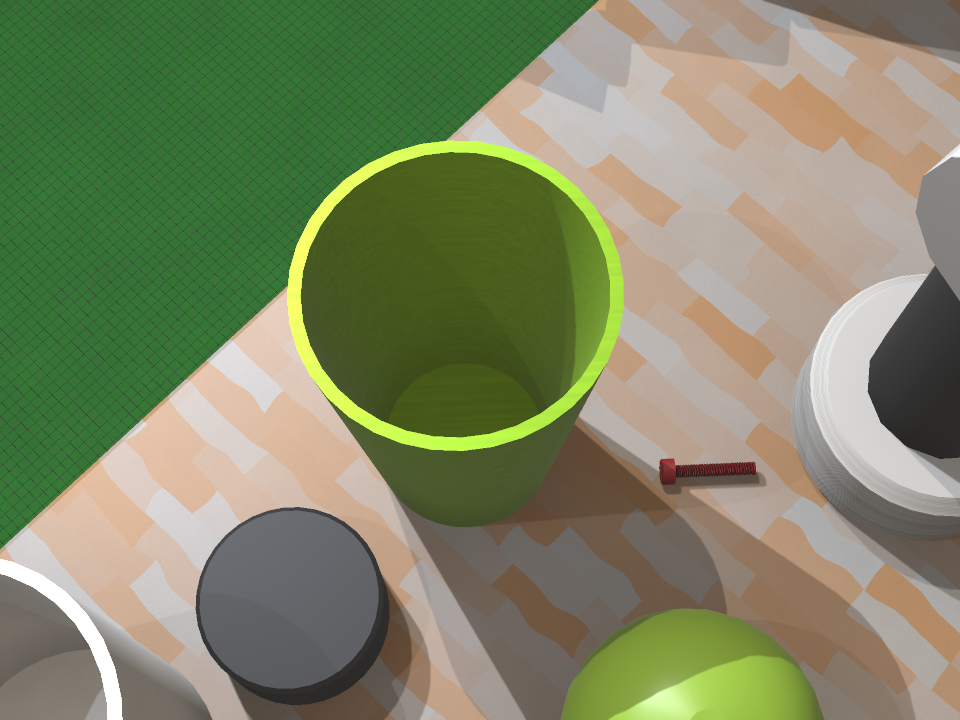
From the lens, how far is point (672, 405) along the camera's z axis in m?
0.426

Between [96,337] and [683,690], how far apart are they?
39.97 inches

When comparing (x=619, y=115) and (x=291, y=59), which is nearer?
(x=619, y=115)

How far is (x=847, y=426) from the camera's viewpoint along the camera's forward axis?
387 mm

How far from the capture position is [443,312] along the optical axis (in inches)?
15.61

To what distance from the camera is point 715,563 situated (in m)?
0.409

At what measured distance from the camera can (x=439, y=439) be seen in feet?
0.996

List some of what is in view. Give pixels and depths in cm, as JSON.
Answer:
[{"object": "bolt", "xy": [701, 470], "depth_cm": 41.3}]

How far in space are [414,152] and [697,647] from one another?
13.6 cm

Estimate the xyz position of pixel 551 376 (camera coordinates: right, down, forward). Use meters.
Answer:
(0.020, 0.005, 0.395)

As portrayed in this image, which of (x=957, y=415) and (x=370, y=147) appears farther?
(x=370, y=147)

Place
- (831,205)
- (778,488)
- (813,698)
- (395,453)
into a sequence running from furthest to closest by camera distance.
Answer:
(831,205) > (778,488) > (813,698) > (395,453)

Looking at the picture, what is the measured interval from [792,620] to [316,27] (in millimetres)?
1082

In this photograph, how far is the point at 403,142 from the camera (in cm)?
133.5

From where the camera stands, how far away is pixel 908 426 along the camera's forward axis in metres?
0.375

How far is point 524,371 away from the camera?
16.32 inches

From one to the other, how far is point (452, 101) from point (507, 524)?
98.1 centimetres

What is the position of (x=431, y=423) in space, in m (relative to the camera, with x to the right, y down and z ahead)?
(-0.014, 0.019, 0.420)
